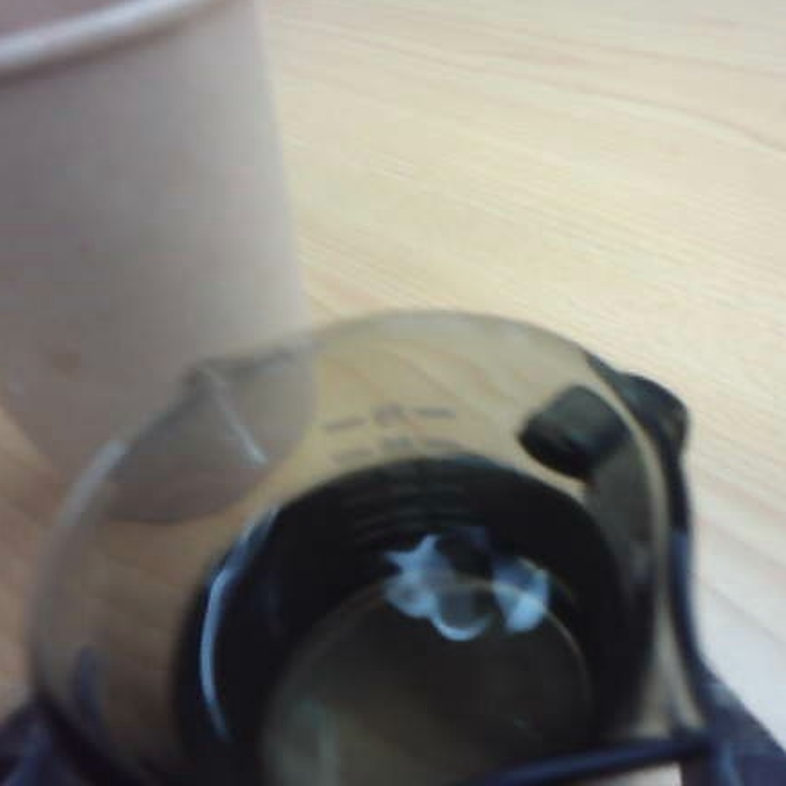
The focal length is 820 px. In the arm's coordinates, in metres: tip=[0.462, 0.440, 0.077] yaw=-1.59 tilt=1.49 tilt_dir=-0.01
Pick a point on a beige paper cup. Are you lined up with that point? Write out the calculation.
Beige paper cup: pixel (80, 193)
Going straight down, the gripper lands at: (420, 782)
Offset right in the picture ~ -0.039 m
Offset up in the picture ~ 0.043 m
Picture right, in the arm's axes = (cos(yaw), sin(yaw)) = (cos(-1.59), sin(-1.59)) = (-0.019, -1.000)
Picture up, in the arm's axes = (-sin(yaw), cos(yaw)) = (1.000, -0.019)
Move = offset right * picture right + offset up * picture up = -0.039 * (-0.019, -1.000) + 0.043 * (1.000, -0.019) = (0.044, 0.038) m
Target = tip + move = (0.462, 0.440) + (0.044, 0.038) = (0.506, 0.478) m
Length of the move = sqrt(0.044**2 + 0.038**2) = 0.058 m
Lined up (within 0.02 m)? 0.058 >= 0.02, so no
